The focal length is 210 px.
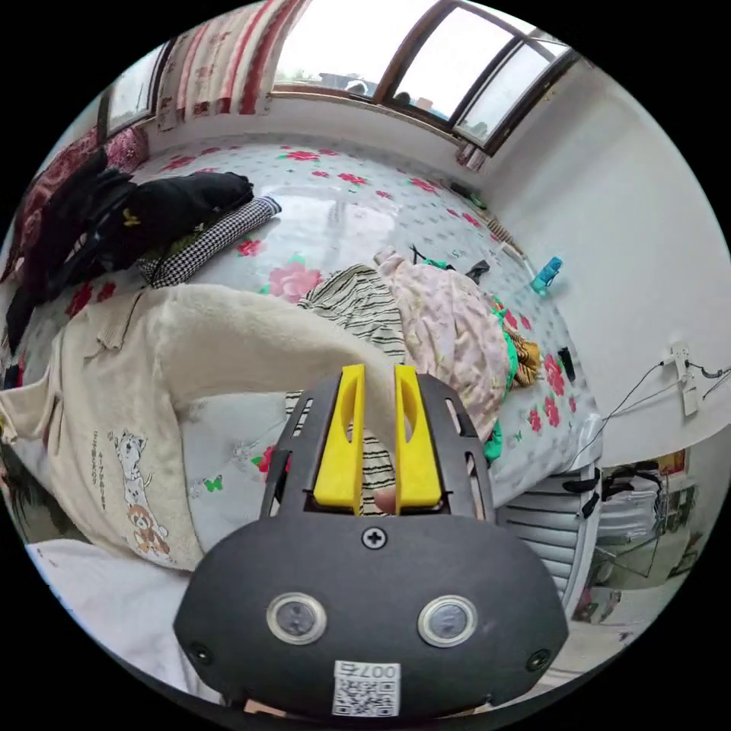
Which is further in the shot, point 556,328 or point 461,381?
point 556,328

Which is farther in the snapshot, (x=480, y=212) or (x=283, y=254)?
(x=480, y=212)

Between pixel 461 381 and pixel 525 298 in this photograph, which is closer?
pixel 461 381

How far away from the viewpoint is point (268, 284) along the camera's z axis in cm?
60.6

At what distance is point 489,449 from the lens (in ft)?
1.941

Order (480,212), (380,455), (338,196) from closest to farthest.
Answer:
(380,455) < (338,196) < (480,212)

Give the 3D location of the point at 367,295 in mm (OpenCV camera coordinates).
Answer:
(0, -250, 658)

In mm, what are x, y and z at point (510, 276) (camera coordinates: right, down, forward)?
(975, -661, 1174)

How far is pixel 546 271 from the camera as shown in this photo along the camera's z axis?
3.541 ft

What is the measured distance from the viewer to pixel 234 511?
1.251ft

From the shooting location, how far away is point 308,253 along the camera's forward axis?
699mm

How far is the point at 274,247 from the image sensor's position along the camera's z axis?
662 mm

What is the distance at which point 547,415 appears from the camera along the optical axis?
827 millimetres

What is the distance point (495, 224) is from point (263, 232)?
5.904ft

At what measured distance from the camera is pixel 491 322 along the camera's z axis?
0.612 meters

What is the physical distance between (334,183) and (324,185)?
86 millimetres

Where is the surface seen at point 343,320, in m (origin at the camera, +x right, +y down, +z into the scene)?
(-0.069, -0.149, 0.585)

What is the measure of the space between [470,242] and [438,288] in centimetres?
84.7

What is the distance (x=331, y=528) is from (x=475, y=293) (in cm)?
88.7

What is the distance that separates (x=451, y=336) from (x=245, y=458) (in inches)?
25.06

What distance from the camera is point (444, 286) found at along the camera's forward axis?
26.94 inches

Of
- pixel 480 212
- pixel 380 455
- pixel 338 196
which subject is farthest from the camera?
pixel 480 212

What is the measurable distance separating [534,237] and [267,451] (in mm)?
2224
